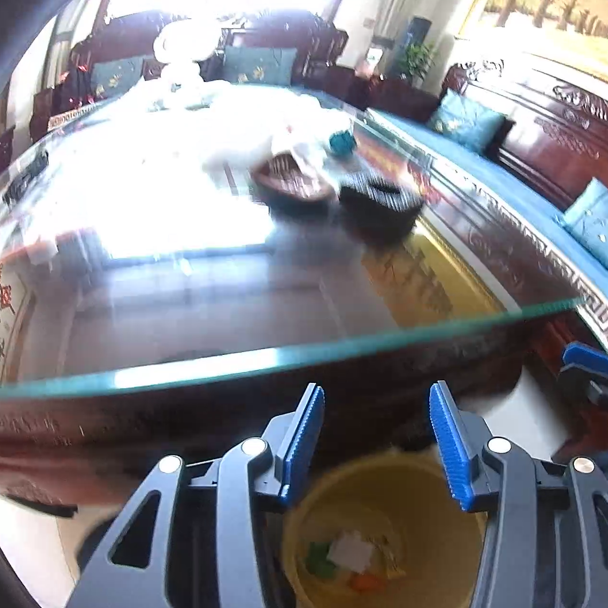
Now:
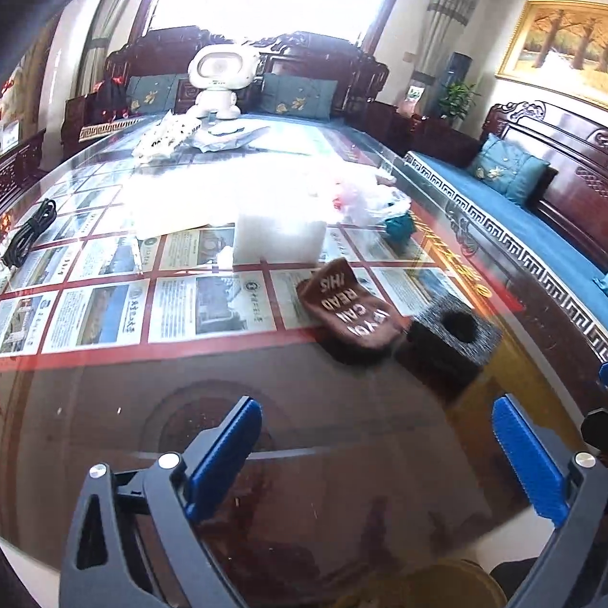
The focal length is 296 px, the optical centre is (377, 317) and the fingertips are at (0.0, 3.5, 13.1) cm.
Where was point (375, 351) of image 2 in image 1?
[308, 202]
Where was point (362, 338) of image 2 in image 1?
[298, 193]
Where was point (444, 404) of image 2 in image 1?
[373, 253]
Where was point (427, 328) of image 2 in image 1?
[354, 189]
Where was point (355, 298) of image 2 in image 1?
[297, 174]
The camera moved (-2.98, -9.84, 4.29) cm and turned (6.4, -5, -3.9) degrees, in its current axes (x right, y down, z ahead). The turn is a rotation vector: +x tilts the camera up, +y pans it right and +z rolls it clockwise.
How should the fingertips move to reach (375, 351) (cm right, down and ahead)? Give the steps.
Match in image 1: (308, 202)
Lens distortion: too large to triangulate
Depth ≈ 20.8 cm
Right of the camera = (x - centre x) × depth / focal length = (375 - 377) × 20.8 / 296 = -0.1 cm
Down from the camera = (y - centre y) × depth / focal length = (351 - 317) × 20.8 / 296 = 2.4 cm
From the fingertips = (right, down, depth) - fingertips = (-0.1, 2.4, 20.8) - (0.0, 3.5, 13.1) = (-0.1, -1.1, 7.7) cm
Between the fingers? no
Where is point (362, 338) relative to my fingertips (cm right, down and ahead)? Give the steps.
Match in image 1: (298, 193)
Lens distortion: too large to triangulate
Depth ≈ 20.8 cm
Right of the camera = (x - centre x) × depth / focal length = (362 - 377) × 20.8 / 296 = -1.1 cm
Down from the camera = (y - centre y) × depth / focal length = (338 - 317) × 20.8 / 296 = 1.5 cm
From the fingertips = (right, down, depth) - fingertips = (-1.1, 1.5, 20.8) - (0.0, 3.5, 13.1) = (-1.1, -2.0, 7.7) cm
Between the fingers? no
